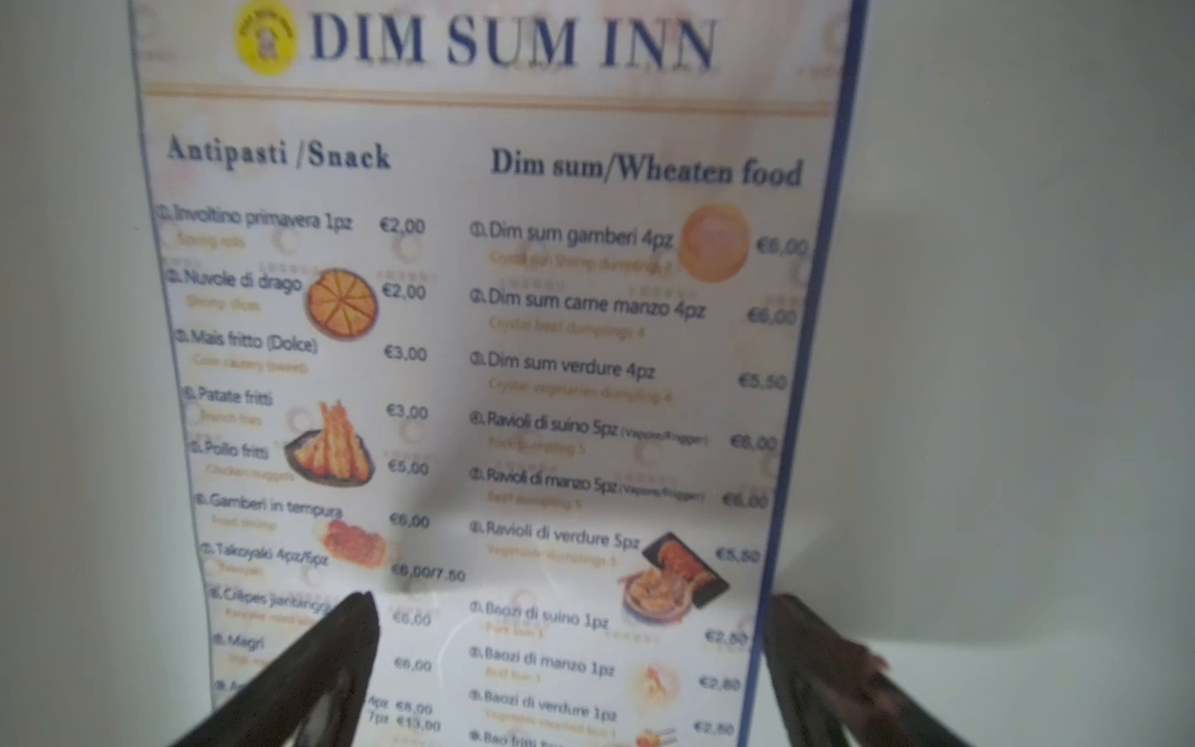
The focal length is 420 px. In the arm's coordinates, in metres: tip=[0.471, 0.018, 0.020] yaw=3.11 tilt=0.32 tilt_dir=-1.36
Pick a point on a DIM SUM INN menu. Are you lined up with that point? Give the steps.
DIM SUM INN menu: at (495, 211)
Going straight down, the gripper lands at: (578, 612)
Gap right in the picture ≈ -0.017 m
Gap up in the picture ≈ 0.081 m
Picture right, in the arm's axes = (cos(yaw), sin(yaw)) = (cos(3.11), sin(3.11)) = (-1.000, 0.032)
Picture up, in the arm's axes = (-sin(yaw), cos(yaw)) = (-0.032, -1.000)
Move = gap right × picture right + gap up × picture up = -0.017 × (-1.000, 0.032) + 0.081 × (-0.032, -1.000) = (0.014, -0.082) m
Goal = tip + move = (0.471, 0.018) + (0.014, -0.082) = (0.485, -0.064) m
Distance to move = √(0.014² + (-0.082)²) = 0.083 m
Lined up (within 0.02 m)? 0.083 ≥ 0.02, so no
